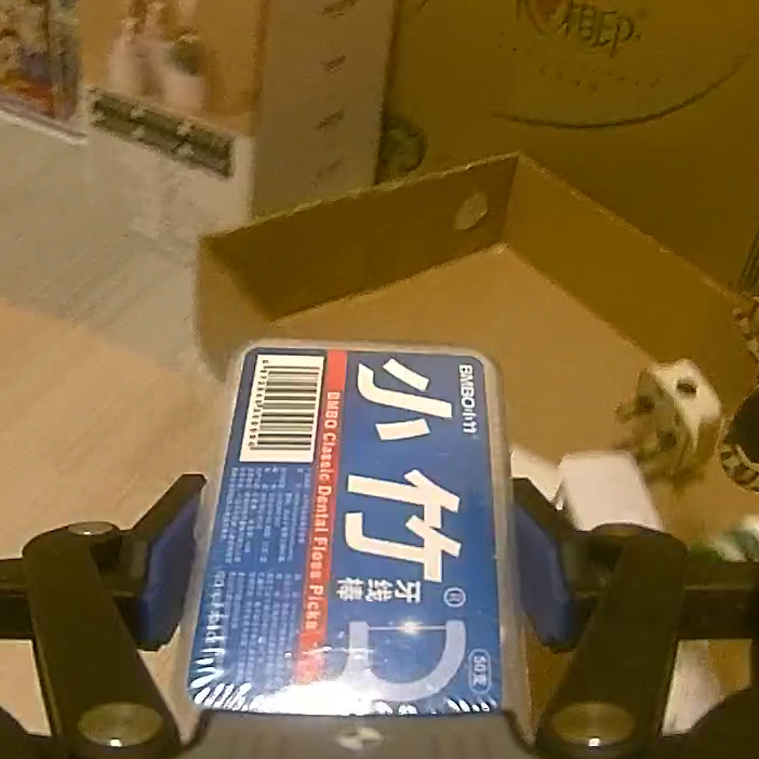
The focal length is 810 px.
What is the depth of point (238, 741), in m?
0.06
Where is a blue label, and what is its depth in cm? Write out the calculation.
Location: (353, 550)
Opposite edges: (210, 527), (498, 536)
Span in the image = sqrt((498 - 210)**2 + (536 - 527)**2) = 288 px
Physical span ~ 4.5 cm
Distance = focal length * physical span / span in the image = 810 * 4.5 / 288 = 12.7 cm
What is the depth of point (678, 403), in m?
0.33
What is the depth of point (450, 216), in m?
0.46
